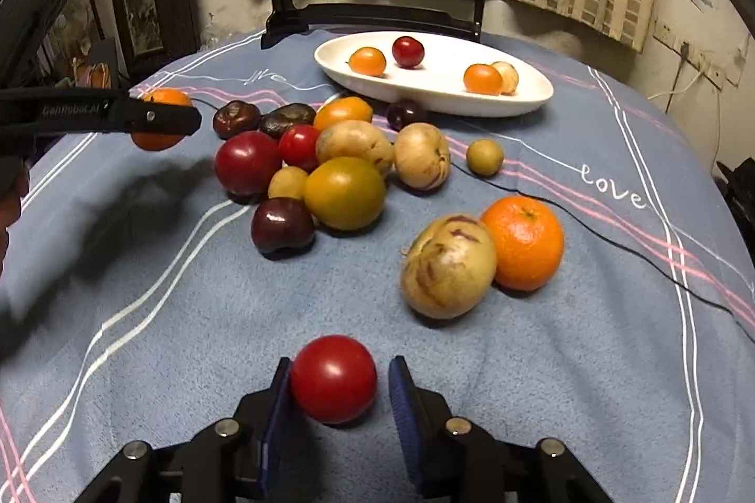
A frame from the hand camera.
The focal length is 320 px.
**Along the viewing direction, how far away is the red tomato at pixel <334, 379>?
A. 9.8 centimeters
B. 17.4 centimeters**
A

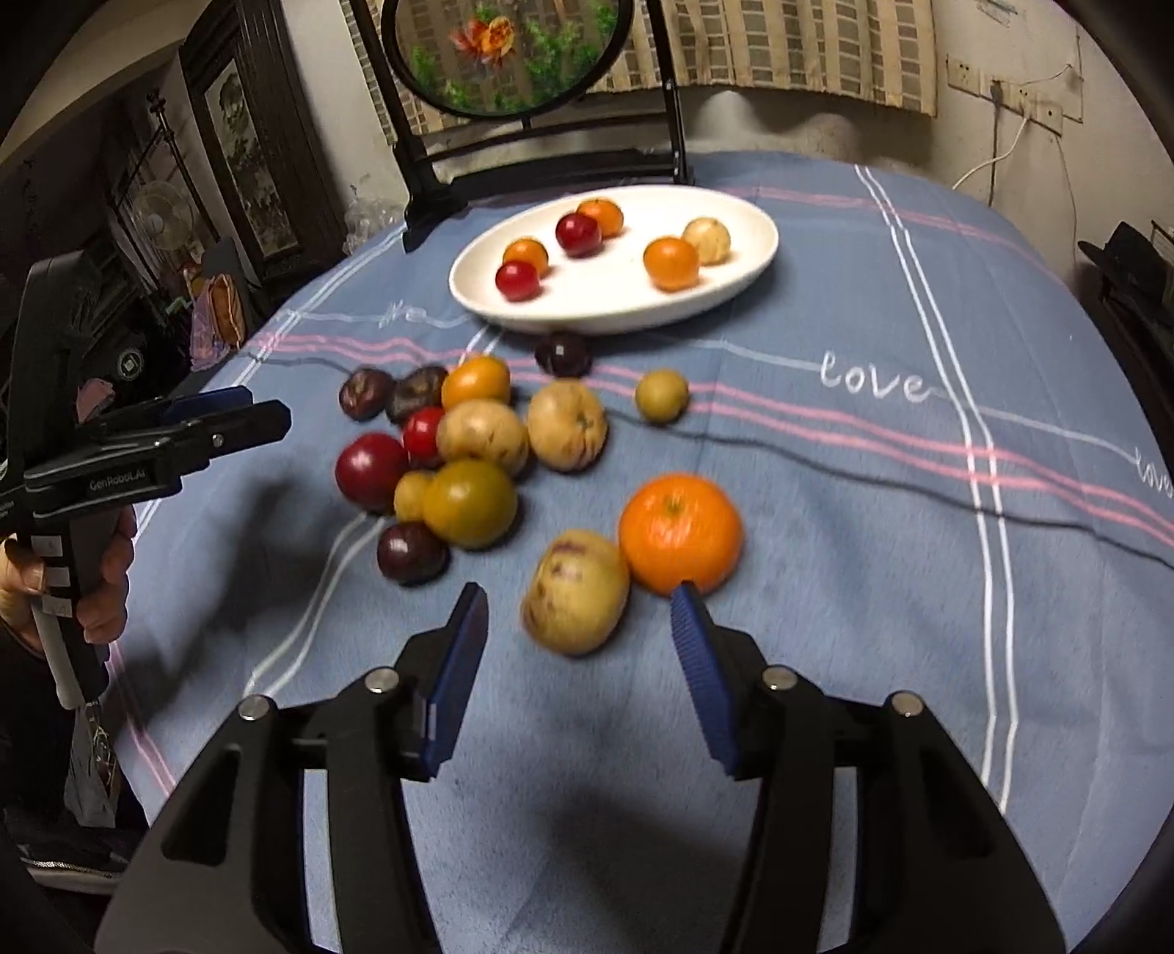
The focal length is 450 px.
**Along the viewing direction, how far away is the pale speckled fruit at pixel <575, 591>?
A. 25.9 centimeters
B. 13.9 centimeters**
B

